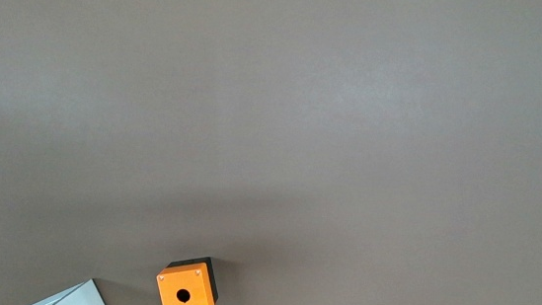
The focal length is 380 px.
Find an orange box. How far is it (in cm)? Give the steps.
Pixel: (187, 285)
Edges: (160, 294), (216, 285)
Size in the image = √((216 − 160)² + (294 − 285)²) = 57 px
Actual size ≈ 8.8 cm
Depth = focal length × actual size ÷ size in the image = 380 × 8.8 ÷ 57 = 58.7 cm
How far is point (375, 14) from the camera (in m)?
0.60
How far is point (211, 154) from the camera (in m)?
0.63
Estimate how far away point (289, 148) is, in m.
0.63
